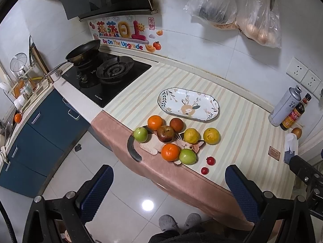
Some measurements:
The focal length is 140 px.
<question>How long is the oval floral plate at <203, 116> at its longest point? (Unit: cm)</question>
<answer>28.5 centimeters</answer>
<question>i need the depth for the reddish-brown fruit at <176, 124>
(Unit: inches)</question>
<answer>20.4 inches</answer>
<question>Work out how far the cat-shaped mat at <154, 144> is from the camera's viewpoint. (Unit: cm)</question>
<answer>52.4 centimeters</answer>
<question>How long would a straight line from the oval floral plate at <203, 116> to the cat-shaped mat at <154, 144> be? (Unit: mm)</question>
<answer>240 millimeters</answer>
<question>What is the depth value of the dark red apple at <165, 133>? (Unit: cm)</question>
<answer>48.8 centimeters</answer>
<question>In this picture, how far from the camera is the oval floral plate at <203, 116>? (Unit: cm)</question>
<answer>57.8 centimeters</answer>
